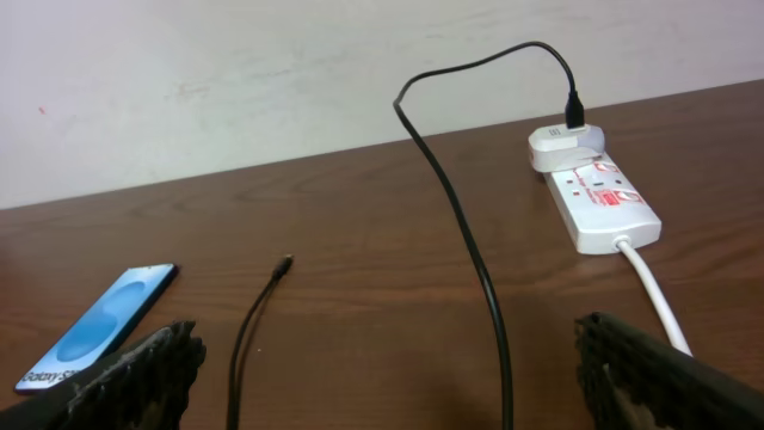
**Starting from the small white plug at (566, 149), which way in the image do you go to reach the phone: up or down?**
Down.

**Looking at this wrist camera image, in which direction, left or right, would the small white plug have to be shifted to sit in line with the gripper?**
Left.

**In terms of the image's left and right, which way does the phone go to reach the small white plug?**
Right.

